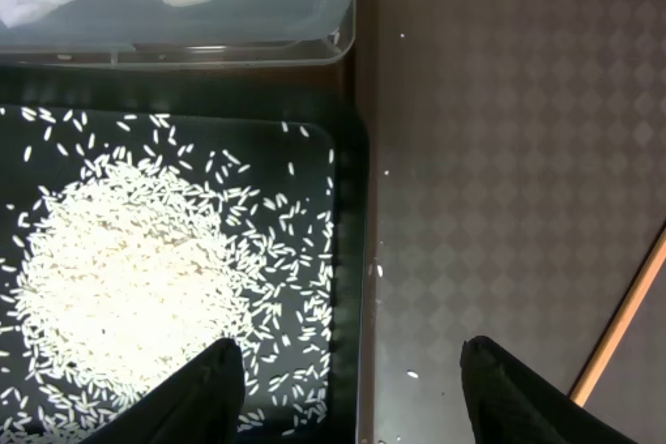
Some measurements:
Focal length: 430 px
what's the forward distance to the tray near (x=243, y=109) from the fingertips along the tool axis Along where the gripper points, the separation between its tips and the tray near (x=243, y=109) is 14.1 cm.
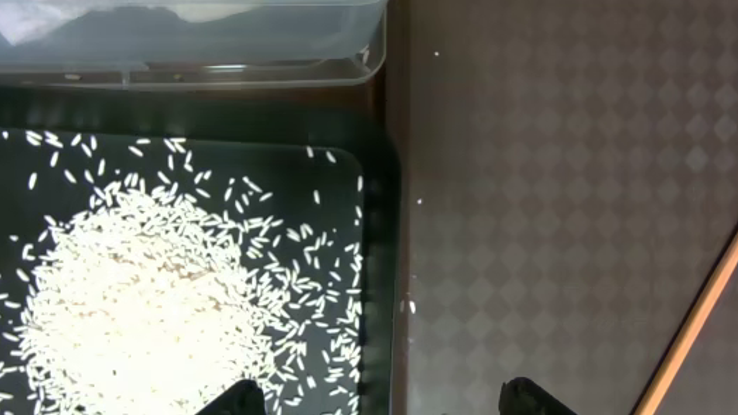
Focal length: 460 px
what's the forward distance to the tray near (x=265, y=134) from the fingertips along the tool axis Along where the gripper points, the separation between its tips and the tray near (x=265, y=134) is 14.1 cm.
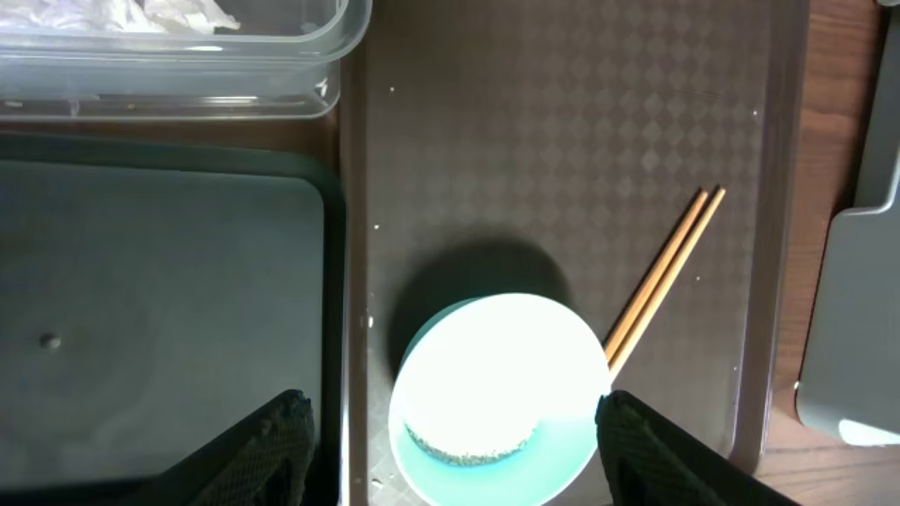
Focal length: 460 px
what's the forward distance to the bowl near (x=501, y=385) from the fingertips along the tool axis Along where the gripper points, the separation between its tips and the bowl near (x=501, y=385) is 14.1 cm.
